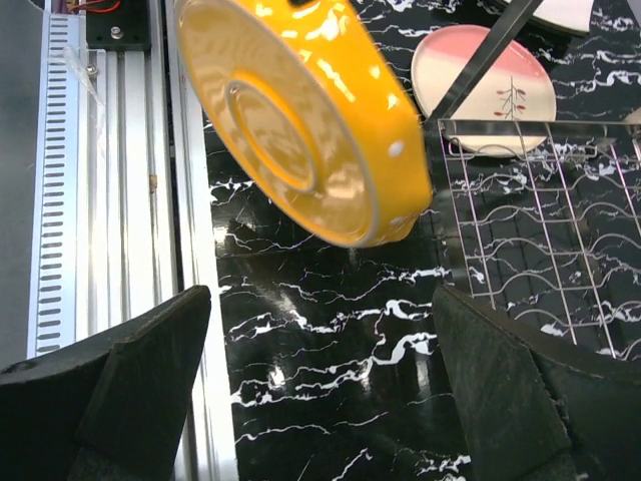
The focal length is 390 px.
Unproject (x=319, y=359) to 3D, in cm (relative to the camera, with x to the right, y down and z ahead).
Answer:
(-0.4, 11.4, 39.2)

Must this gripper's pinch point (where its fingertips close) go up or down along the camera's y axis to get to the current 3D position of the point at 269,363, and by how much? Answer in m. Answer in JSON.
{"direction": "down", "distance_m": 0.096}

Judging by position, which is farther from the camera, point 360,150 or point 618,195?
point 618,195

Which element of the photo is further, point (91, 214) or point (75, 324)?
point (91, 214)

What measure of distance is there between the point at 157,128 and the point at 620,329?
584 millimetres

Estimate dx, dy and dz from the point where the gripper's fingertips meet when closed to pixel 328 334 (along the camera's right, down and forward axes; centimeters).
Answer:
(0.5, 7.2, 25.1)

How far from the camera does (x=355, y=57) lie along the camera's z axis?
0.16 meters

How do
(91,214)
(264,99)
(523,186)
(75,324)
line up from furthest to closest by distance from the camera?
1. (523,186)
2. (91,214)
3. (75,324)
4. (264,99)

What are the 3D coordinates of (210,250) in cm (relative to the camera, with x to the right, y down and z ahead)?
(-11.8, 0.6, 40.9)

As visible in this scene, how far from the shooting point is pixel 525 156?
50.9 cm

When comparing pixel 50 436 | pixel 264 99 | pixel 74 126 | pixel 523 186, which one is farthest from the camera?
pixel 523 186

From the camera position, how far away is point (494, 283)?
449mm

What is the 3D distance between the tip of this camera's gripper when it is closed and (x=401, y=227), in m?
0.10

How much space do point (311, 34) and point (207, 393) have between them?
1.066 feet

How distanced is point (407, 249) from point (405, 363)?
12.5 centimetres

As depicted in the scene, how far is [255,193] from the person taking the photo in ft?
1.43

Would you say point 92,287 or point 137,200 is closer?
point 92,287

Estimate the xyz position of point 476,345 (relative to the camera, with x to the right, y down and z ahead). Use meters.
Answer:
(0.042, 0.027, 0.107)

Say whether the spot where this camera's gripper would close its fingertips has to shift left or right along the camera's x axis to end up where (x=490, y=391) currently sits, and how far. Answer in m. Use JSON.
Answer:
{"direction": "right", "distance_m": 0.044}

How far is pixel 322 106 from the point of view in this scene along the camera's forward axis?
17.4 centimetres

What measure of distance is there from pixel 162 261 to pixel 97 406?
342 millimetres

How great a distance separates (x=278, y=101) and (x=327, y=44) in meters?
0.05

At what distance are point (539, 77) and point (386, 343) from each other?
43.6cm

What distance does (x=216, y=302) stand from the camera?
1.290 ft

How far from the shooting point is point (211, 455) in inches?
13.88

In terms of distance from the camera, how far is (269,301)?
0.40 meters

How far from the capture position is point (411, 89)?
1.688ft
